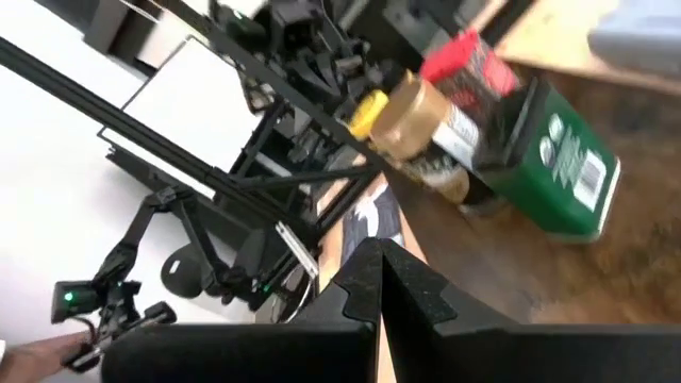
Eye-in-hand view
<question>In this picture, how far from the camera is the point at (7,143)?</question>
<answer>About 95.8 in.</answer>
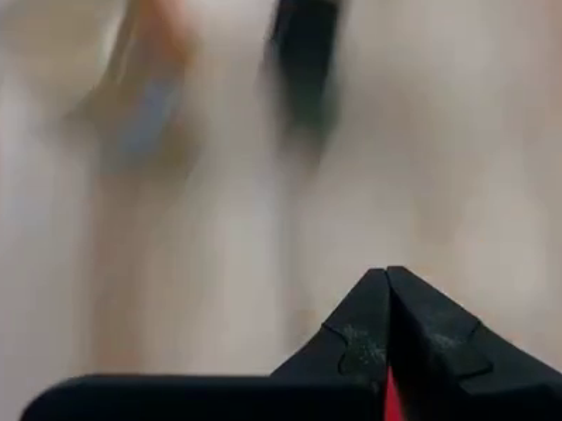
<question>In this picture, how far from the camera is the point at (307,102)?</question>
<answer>About 11.4 in.</answer>
